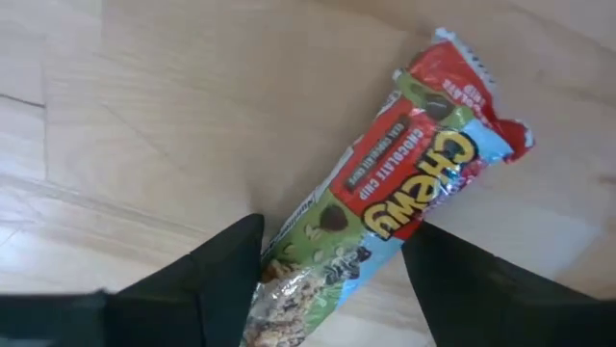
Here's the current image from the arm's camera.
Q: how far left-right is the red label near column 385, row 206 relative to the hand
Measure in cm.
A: I'd say 1.0 cm to the right.
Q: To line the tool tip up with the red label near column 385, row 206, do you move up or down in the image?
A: Shift up, then it points at the red label near column 385, row 206.
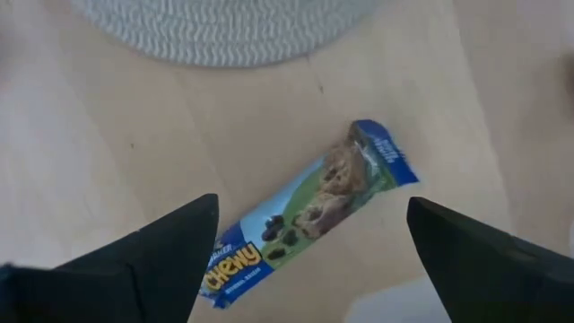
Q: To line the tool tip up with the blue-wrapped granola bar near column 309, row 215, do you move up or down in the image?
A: Shift down, then it points at the blue-wrapped granola bar near column 309, row 215.
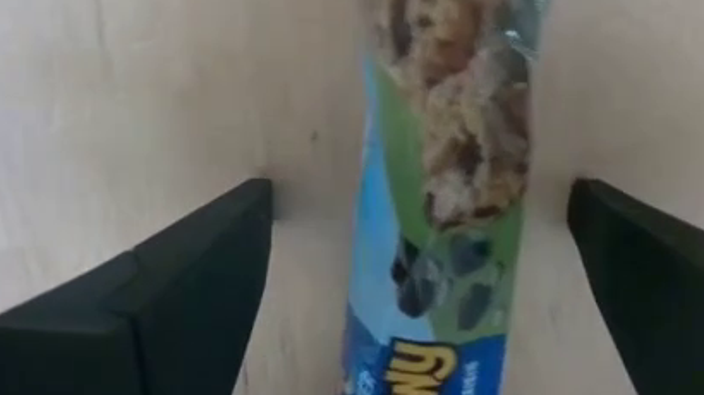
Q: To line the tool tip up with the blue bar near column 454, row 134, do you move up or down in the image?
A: Shift up, then it points at the blue bar near column 454, row 134.
